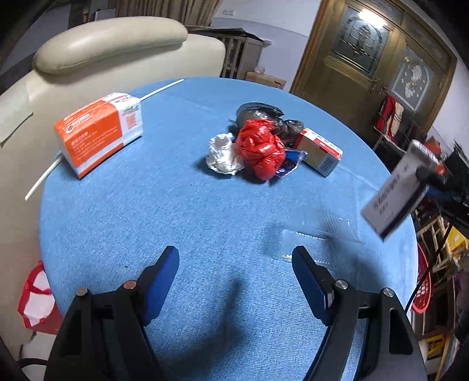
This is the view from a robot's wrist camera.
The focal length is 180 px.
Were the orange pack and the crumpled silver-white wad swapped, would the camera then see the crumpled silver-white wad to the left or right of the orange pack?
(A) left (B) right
(A)
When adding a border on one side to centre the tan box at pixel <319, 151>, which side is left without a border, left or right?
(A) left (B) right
(A)
